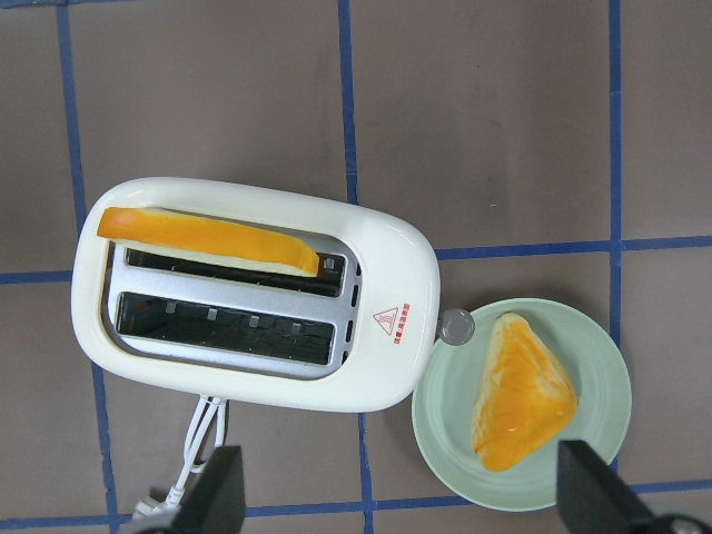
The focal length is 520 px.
the toaster @ (337, 339) lateral side: left
tool tip to the toaster @ (337, 339) along axis: 15.5 cm
